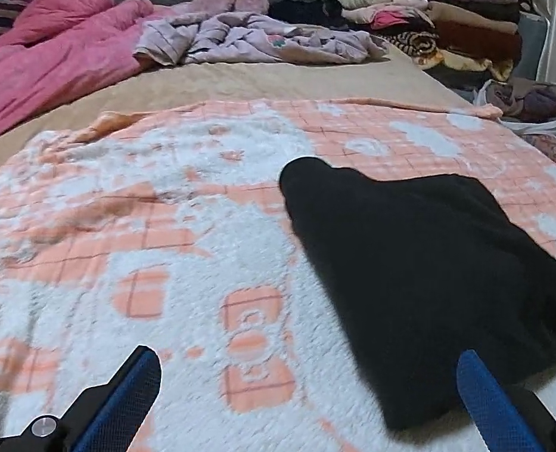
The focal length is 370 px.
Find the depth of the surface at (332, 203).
About 29.8 centimeters from the camera.

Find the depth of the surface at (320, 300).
About 27.9 centimeters from the camera.

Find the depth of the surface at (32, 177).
About 42.2 centimeters from the camera.

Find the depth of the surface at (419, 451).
About 17.8 centimeters from the camera.

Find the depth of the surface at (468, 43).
About 145.4 centimeters from the camera.

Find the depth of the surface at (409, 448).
About 18.0 centimeters from the camera.

